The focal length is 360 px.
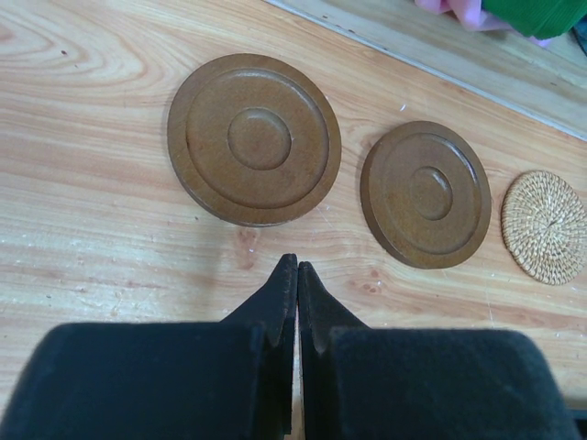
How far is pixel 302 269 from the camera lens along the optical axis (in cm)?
12.8

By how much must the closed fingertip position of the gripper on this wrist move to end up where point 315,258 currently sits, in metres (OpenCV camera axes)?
(0.011, 0.005, 0.085)

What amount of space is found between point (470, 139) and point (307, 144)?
0.492 feet

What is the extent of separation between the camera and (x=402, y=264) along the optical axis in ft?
0.839

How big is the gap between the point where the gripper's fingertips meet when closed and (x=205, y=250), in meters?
0.083

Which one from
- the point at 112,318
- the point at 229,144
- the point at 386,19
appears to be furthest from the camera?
the point at 386,19

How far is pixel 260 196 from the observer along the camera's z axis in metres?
0.218

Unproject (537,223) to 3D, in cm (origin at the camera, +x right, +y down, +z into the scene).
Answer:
(20.0, 0.0, 29.8)

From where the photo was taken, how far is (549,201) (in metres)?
0.307

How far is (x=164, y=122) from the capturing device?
0.212 m

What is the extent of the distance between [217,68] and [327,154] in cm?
8.6

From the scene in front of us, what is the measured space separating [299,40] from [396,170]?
0.373ft

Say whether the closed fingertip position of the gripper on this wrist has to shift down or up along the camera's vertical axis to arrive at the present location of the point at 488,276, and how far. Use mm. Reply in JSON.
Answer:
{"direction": "down", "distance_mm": 23}

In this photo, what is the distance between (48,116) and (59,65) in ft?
0.101

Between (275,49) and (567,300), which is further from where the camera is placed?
(567,300)

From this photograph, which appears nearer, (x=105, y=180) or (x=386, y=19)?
(x=105, y=180)

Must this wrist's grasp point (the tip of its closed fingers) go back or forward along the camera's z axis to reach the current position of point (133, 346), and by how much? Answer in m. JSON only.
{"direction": "back", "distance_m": 0.117}

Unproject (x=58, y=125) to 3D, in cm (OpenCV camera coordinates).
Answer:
(-13.2, -5.4, 19.3)

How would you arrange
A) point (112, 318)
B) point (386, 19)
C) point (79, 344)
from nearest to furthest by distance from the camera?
1. point (79, 344)
2. point (112, 318)
3. point (386, 19)

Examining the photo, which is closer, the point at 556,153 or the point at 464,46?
the point at 464,46

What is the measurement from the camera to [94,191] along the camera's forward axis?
0.195 metres

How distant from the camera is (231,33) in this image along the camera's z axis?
9.21 inches

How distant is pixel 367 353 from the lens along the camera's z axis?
33 mm

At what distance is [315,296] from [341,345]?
6.8cm

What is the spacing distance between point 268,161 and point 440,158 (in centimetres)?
13.4

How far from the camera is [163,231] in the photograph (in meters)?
0.205

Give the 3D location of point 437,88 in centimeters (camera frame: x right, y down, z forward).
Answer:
(11.2, -10.9, 28.7)
